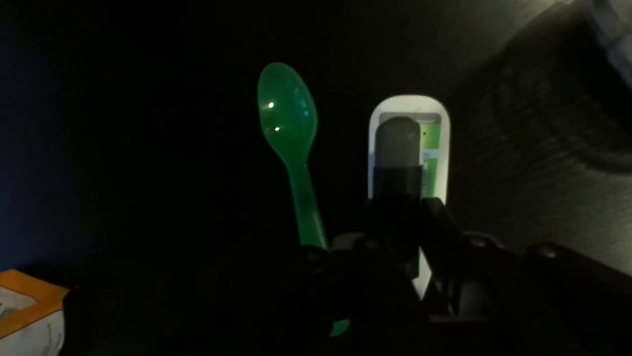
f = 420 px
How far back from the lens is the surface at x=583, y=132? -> Approx. 19.9 cm.
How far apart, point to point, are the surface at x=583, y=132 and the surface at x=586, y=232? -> Approx. 4.9 cm.
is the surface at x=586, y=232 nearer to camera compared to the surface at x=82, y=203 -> Yes.
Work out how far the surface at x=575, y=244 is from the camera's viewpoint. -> Approx. 20.3 cm.
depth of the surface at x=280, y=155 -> Approx. 23.4 cm.
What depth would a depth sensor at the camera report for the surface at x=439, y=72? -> Approx. 21.5 cm.
